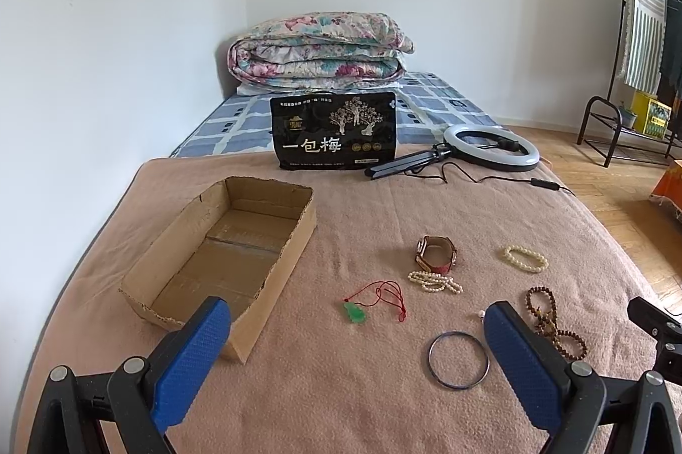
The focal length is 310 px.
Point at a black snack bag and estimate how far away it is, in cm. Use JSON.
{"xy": [318, 129], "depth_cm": 56.5}
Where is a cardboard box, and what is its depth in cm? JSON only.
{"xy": [234, 244], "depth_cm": 42.2}
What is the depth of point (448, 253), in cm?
41.3
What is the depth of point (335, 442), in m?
0.22
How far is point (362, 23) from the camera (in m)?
1.02
